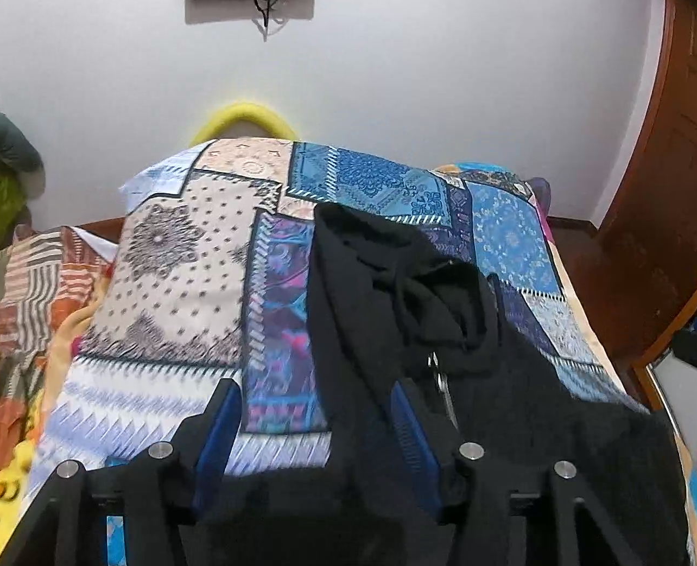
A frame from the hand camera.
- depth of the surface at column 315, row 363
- 0.298 m.
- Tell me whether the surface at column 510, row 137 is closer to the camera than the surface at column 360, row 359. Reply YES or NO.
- NO.
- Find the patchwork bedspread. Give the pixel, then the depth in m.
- column 186, row 278, 0.317 m
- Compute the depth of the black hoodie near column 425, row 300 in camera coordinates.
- 0.289 m.
